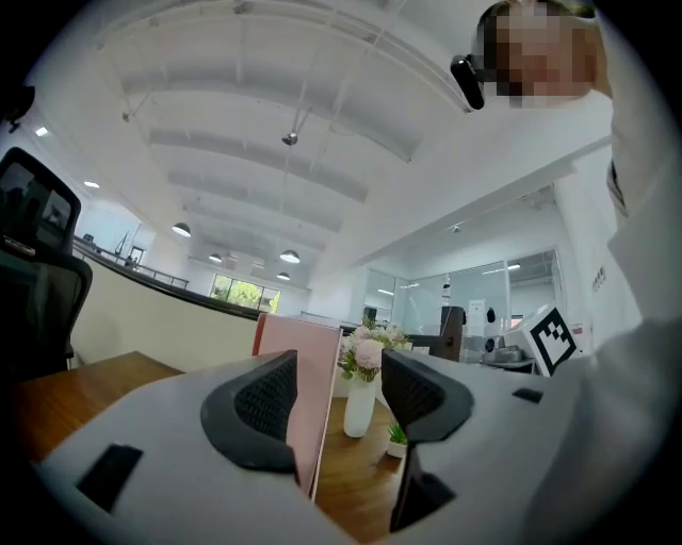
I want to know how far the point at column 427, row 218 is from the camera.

162.6cm.

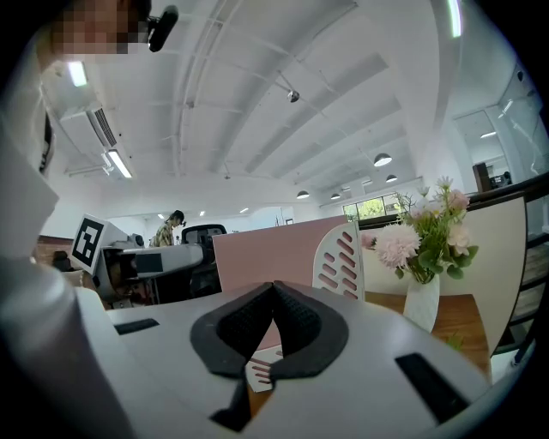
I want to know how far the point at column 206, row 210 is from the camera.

413.6cm.

